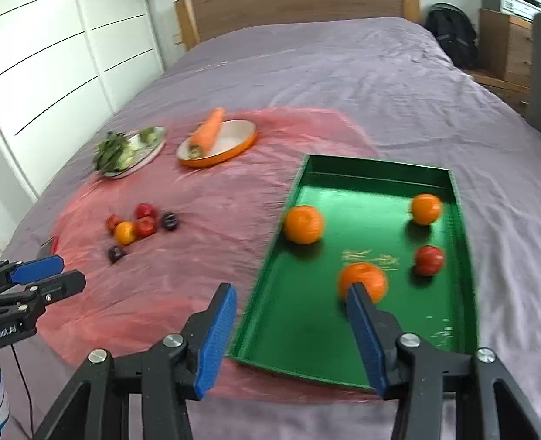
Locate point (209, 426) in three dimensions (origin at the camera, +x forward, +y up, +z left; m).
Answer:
(0.185, -0.185, 0.059)

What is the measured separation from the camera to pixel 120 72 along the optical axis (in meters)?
1.290

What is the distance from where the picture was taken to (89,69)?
3.424 ft

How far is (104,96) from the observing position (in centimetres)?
121.0

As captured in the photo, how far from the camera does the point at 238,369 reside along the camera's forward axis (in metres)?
0.221

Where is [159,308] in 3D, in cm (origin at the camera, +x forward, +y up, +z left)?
(28.2, -10.2, 13.0)

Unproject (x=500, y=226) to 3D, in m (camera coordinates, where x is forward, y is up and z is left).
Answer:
(0.254, -0.009, -0.297)

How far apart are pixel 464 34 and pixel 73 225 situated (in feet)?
6.309

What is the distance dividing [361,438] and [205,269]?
24.5 cm

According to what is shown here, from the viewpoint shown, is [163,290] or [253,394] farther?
[163,290]

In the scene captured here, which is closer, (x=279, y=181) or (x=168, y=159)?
(x=279, y=181)

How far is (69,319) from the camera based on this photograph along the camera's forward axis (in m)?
0.293

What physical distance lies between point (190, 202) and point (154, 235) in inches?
2.96

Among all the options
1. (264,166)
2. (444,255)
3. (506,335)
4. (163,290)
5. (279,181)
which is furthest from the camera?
(264,166)

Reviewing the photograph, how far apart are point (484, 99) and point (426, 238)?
1.897ft

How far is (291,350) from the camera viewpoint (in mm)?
229

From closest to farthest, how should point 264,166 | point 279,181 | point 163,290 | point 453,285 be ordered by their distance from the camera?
point 453,285 → point 163,290 → point 279,181 → point 264,166

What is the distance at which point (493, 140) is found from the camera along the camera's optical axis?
0.384 m

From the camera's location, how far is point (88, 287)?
0.330 m

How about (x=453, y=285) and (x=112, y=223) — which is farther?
(x=112, y=223)

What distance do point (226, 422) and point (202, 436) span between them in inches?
1.13

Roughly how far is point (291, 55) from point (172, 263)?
38.98 inches

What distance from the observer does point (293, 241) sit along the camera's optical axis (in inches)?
12.57
